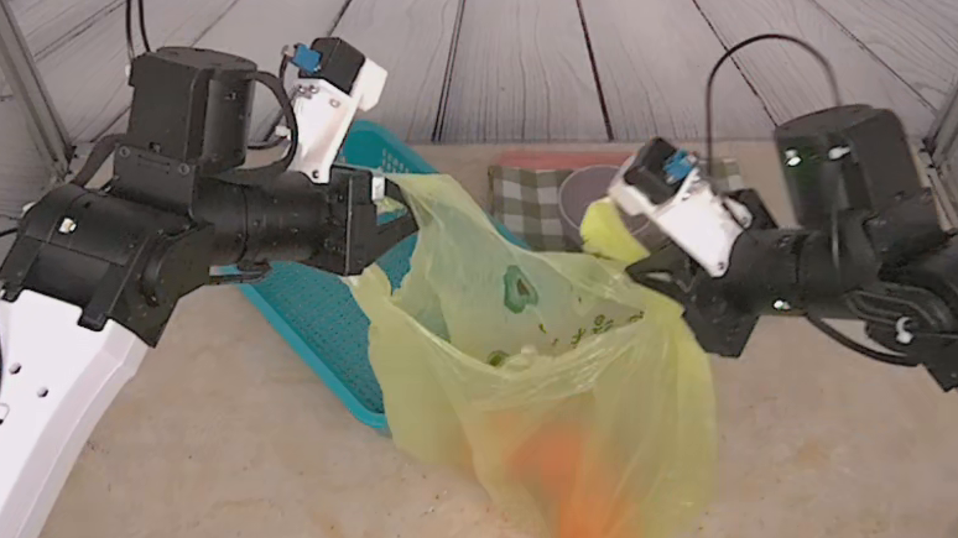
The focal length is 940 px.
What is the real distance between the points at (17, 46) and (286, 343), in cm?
53.3
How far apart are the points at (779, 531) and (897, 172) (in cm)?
51.2
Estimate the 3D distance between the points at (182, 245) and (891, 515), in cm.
76.6
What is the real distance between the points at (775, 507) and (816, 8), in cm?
58.3
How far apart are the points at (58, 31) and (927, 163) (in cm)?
112.5
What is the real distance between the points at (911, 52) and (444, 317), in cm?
75.9
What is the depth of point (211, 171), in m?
0.532
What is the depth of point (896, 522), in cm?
90.3
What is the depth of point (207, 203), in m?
0.535
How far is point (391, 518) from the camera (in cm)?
91.0
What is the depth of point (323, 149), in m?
0.588
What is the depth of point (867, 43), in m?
1.161
